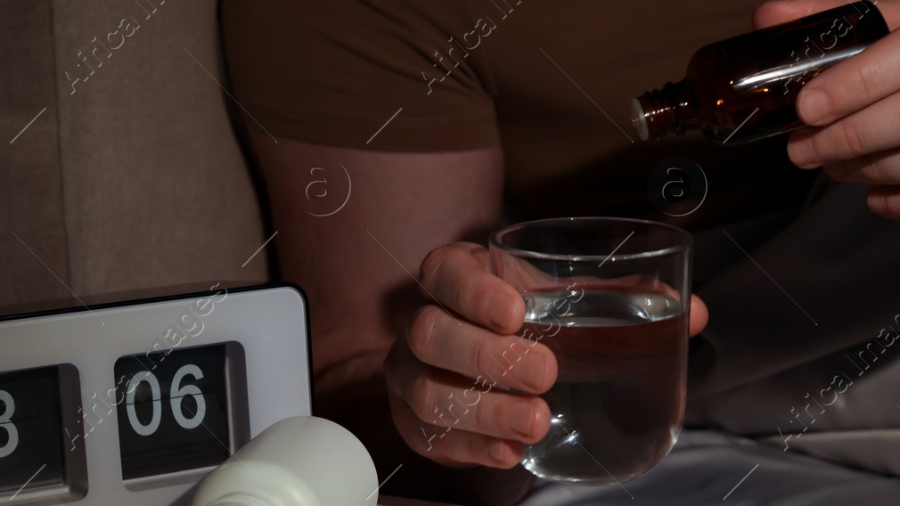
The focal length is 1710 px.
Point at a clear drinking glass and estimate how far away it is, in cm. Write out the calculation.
Position in the image: (603, 340)
Edge pixels: (589, 217), (617, 480)
Size in pixels = √((617 - 589)² + (480 - 217)²) = 264 px
Actual size ≈ 9.4 cm
Depth = focal length × actual size / size in pixels = 1710 × 9.4 / 264 = 60.9 cm
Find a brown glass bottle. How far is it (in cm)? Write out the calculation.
Position in the image: (756, 77)
Edge pixels: (639, 134), (881, 17)
Size in pixels = √((881 - 639)² + (134 - 17)²) = 269 px
Actual size ≈ 9.7 cm
Depth = focal length × actual size / size in pixels = 1710 × 9.7 / 269 = 61.7 cm
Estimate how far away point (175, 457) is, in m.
0.663
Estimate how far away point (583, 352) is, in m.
0.597
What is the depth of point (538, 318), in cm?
60.6
